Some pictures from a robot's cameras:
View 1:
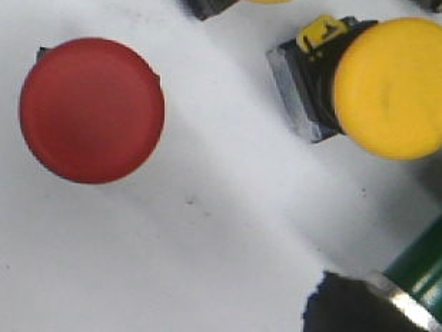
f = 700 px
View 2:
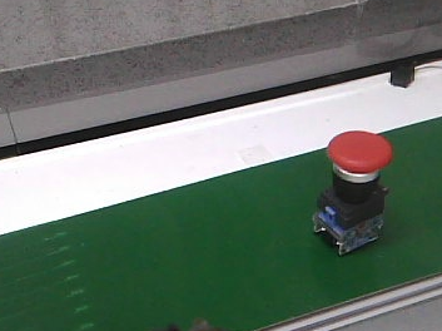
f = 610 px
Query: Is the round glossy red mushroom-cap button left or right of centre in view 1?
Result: Left.
